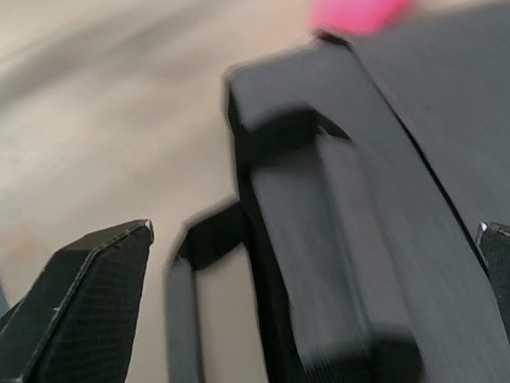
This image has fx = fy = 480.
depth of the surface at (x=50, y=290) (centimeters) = 7.0
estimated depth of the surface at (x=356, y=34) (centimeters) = 31.2
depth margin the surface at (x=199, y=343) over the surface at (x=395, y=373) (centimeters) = 8.0
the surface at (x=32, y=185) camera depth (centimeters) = 35.3
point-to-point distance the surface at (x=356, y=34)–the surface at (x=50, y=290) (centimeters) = 28.5
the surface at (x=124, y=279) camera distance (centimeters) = 8.6
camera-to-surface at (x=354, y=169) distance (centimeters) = 21.3
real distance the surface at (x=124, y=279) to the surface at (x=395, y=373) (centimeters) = 10.9
